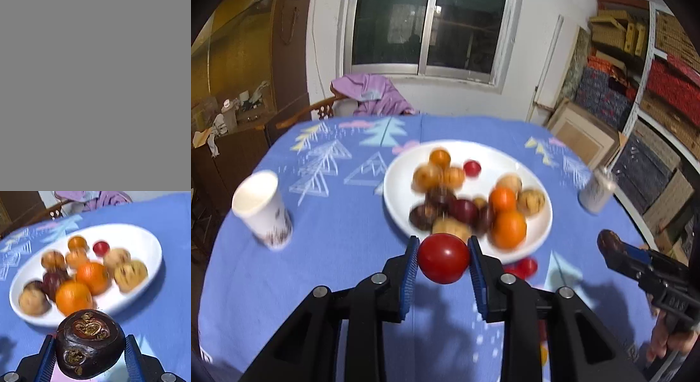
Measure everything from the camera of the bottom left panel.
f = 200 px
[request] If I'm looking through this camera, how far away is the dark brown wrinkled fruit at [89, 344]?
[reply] ~0.108 m
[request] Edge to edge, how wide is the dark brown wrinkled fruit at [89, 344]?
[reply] ~0.040 m
